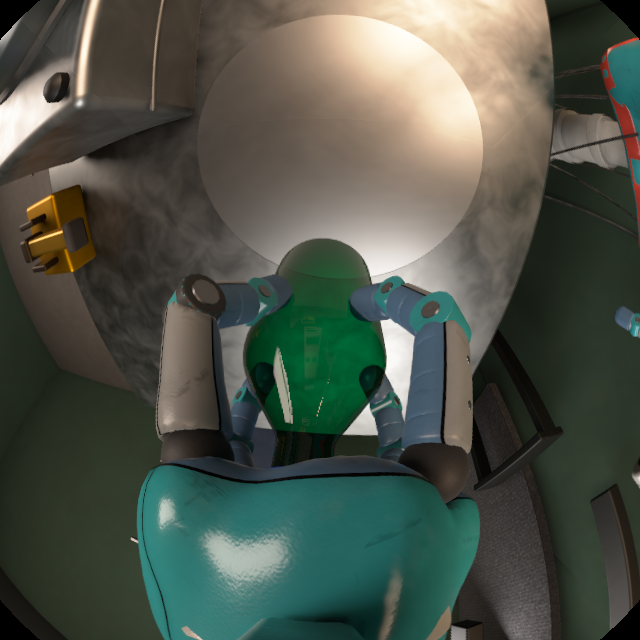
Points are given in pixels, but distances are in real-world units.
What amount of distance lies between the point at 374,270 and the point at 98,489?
2.612 meters

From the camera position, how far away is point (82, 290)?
0.378 metres

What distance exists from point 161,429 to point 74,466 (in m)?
2.907

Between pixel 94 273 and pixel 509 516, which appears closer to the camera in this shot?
pixel 94 273

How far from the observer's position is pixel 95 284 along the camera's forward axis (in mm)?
368

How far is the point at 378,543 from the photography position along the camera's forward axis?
0.022 m

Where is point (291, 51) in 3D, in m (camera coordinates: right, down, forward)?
(-0.026, -0.247, 0.141)

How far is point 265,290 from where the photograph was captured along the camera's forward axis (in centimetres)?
9.2

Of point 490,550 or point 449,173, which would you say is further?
point 490,550

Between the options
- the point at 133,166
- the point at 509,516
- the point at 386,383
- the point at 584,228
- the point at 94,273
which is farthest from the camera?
the point at 509,516

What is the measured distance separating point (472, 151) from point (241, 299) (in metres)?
0.263

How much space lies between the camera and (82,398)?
192.6cm

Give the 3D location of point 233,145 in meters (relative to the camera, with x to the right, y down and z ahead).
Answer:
(-0.085, -0.171, 0.201)

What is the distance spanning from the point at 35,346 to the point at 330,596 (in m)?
4.008

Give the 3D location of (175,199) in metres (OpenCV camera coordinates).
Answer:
(-0.196, -0.163, 0.283)

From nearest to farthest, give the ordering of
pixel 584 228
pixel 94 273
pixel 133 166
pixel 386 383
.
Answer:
pixel 386 383, pixel 133 166, pixel 94 273, pixel 584 228

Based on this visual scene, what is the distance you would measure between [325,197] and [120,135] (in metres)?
0.280

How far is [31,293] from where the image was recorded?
4.805 feet

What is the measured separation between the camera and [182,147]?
24.1 centimetres

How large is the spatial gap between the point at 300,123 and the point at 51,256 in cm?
45.2

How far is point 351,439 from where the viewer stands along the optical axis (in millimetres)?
1947

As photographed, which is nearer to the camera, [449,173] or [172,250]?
[449,173]

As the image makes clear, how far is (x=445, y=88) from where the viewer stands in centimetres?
15.1
